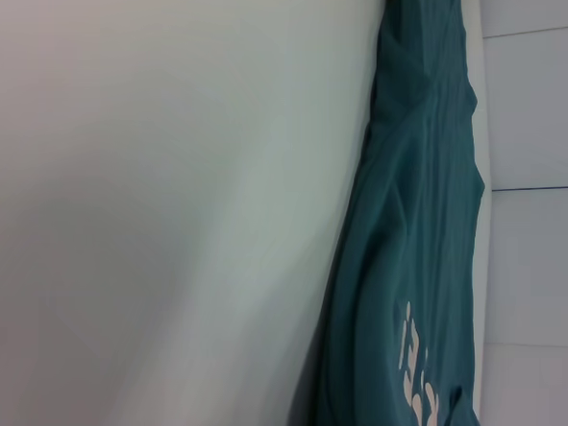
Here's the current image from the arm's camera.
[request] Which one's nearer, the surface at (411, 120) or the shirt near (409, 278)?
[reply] The surface at (411, 120) is in front.
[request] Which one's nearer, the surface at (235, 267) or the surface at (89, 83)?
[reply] The surface at (89, 83) is in front.
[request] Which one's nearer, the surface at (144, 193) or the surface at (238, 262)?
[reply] The surface at (144, 193) is in front.
